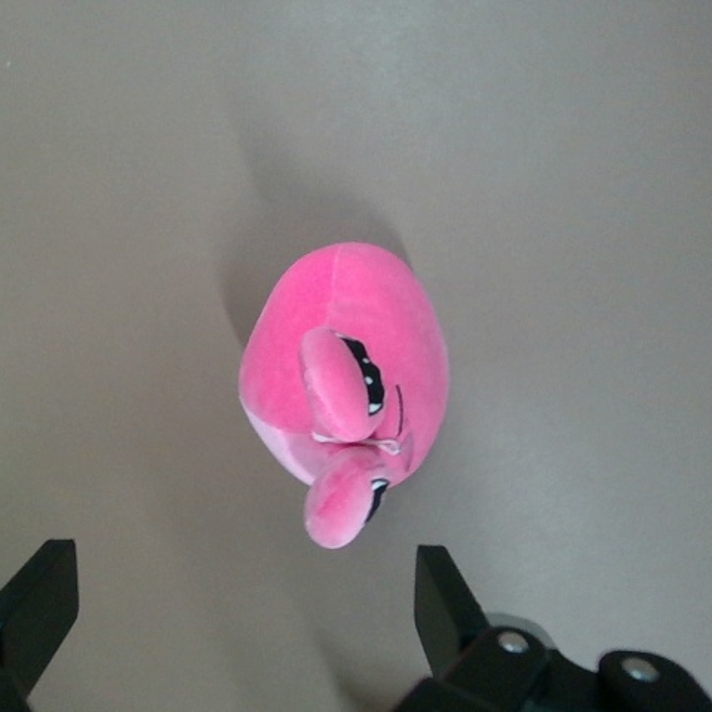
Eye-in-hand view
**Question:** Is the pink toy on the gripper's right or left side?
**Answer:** right

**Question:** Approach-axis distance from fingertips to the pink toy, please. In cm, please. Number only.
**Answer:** 11.9

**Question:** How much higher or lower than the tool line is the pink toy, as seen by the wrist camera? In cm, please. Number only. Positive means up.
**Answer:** 4.8

